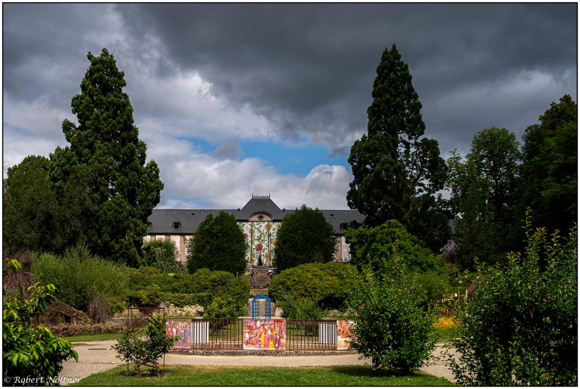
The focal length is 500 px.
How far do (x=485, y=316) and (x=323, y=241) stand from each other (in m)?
42.5

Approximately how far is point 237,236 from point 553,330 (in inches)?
1791

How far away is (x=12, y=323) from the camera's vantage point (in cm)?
691

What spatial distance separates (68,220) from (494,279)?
33961mm

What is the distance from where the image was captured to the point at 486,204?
1555 inches

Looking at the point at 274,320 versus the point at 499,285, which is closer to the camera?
the point at 499,285

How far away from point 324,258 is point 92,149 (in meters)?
24.1

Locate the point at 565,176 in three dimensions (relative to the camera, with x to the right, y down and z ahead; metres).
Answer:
(15.67, -1.01, 28.50)

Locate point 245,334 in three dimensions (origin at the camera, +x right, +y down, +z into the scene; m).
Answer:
(-1.61, 5.11, 18.31)

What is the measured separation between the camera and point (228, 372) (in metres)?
14.1

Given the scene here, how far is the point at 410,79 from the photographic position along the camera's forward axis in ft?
135

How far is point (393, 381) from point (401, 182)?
26666 millimetres

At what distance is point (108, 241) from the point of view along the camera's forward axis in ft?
117

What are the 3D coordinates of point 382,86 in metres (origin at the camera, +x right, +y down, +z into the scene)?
(7.55, -8.75, 40.66)

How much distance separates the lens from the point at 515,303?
743 centimetres

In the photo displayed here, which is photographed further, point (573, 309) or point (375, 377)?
point (375, 377)

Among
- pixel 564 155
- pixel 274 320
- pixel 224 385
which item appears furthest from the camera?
pixel 564 155

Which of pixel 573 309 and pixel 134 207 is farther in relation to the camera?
pixel 134 207

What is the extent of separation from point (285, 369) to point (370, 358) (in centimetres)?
386

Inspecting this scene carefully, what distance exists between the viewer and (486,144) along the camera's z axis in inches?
1702

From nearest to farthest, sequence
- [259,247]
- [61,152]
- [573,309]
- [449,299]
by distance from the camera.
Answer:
[573,309] < [449,299] < [61,152] < [259,247]

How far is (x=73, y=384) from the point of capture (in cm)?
1239

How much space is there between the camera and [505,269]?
339 inches
